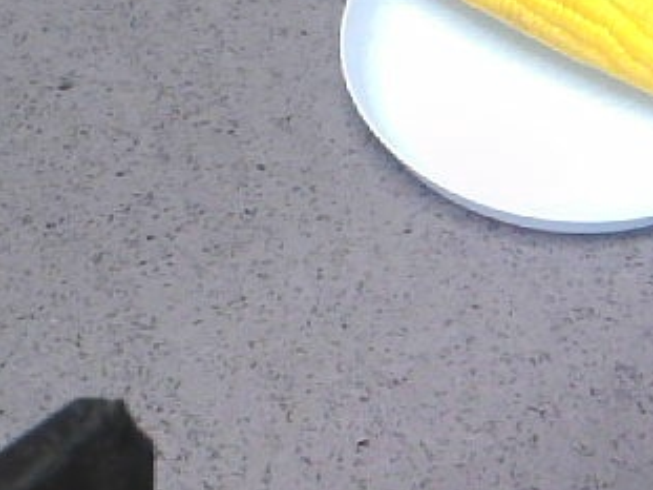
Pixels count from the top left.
### Based on this photo, what's the distance between the surface at x=404, y=194 and the surface at x=118, y=173? (in millimeters) Number only.
109

### Can you tell how far the surface at x=150, y=135 is from the camera? (in millimeters) Number only.
408

### What is the depth value of the surface at x=183, y=118? (in millimeters) Number only.
410

### Depth estimate for the surface at x=53, y=287, please. (in millimeters) Number only.
373

### Give an estimate of the distance between the surface at x=292, y=177 and the surface at x=234, y=160. (in millimeters) Number only.
25

### Checking: how far is the surface at x=292, y=177 from my camera right now? (in millimeters) Number only.
386

### Along the viewing direction, how far away is the surface at x=234, y=160? (in millimeters) Number only.
394

